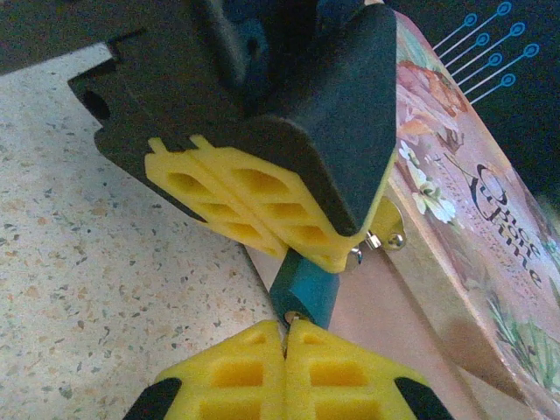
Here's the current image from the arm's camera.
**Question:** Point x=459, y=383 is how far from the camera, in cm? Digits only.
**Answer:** 10.9

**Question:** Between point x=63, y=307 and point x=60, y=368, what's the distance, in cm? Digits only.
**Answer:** 2.0

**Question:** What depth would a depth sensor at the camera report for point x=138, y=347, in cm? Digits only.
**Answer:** 12.6

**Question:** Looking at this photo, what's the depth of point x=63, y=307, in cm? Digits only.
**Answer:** 11.7

